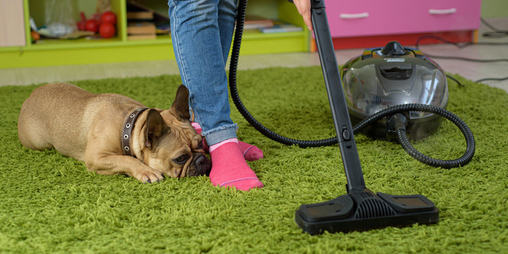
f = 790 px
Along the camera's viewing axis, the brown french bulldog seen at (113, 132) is 1880 mm out.
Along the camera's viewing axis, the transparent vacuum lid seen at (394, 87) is 2066 mm out.
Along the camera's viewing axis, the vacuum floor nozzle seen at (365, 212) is 1552 mm out.
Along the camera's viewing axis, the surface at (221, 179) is 1798 mm out.
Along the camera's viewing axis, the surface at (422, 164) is 1916 mm out.
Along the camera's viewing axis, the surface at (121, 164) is 1845 mm out.
